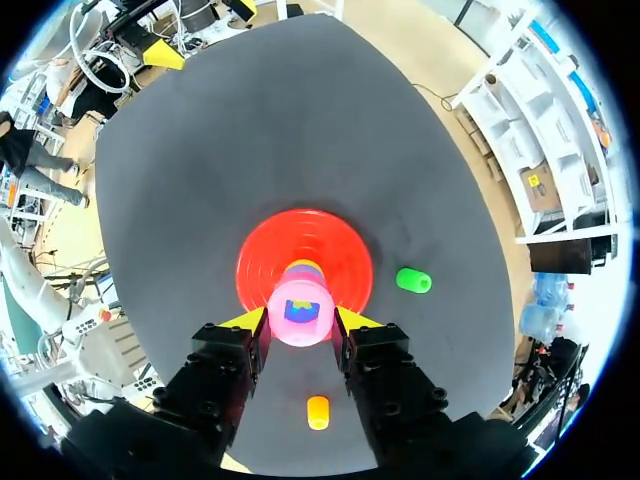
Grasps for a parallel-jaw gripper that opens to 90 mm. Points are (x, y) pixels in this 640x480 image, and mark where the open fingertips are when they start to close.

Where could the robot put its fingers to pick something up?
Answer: [[405, 296], [416, 261]]

